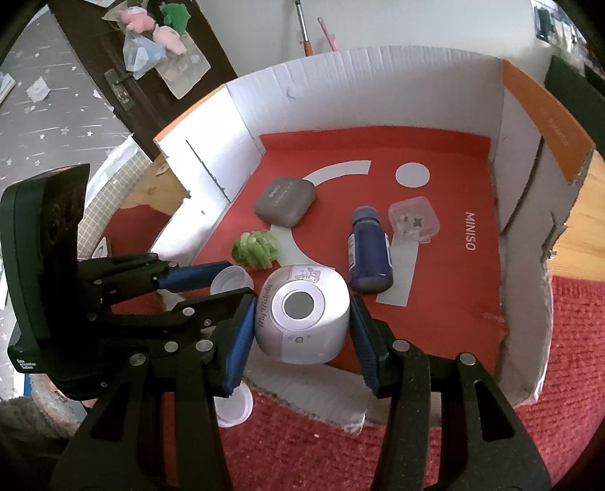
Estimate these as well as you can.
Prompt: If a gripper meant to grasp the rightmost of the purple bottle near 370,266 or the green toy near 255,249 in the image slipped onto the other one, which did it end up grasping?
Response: the green toy

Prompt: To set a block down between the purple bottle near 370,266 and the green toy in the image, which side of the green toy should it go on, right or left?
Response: right

